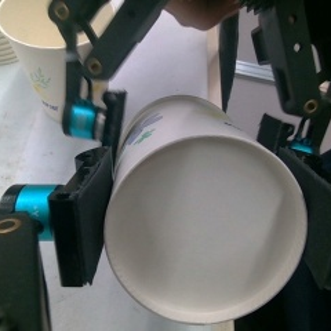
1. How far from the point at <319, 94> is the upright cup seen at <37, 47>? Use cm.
15
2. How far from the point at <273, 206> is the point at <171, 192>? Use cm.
3
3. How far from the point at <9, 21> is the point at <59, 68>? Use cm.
5
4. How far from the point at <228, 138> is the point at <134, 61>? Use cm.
24
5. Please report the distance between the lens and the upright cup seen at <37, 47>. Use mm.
167
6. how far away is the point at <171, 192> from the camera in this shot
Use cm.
8
